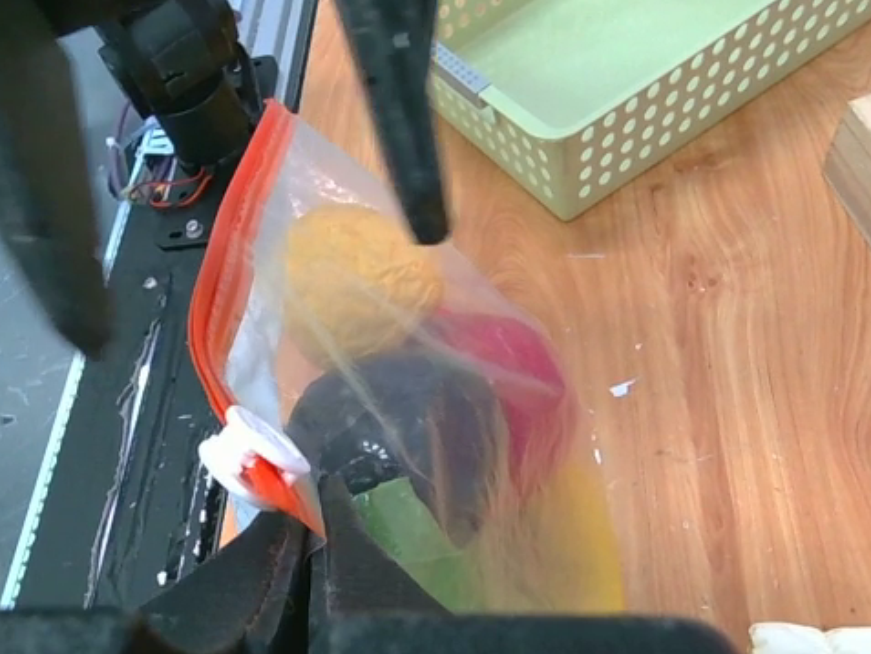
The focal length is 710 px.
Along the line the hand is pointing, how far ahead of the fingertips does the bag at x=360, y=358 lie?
Approximately 1.6 in
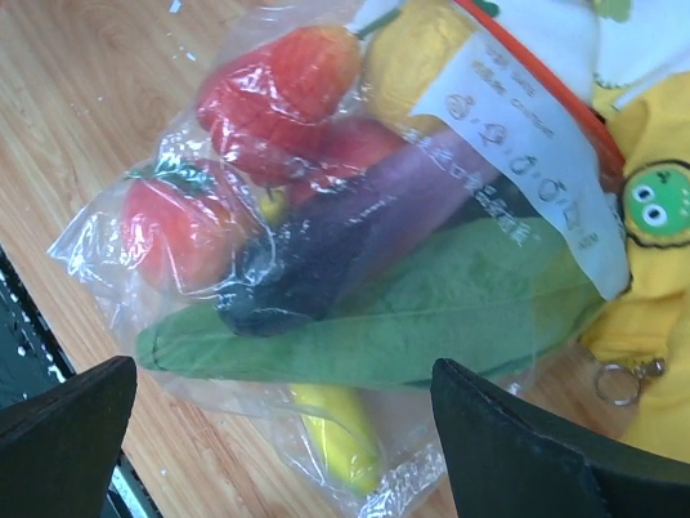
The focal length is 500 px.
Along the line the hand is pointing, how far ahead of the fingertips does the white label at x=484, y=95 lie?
Approximately 4.6 in
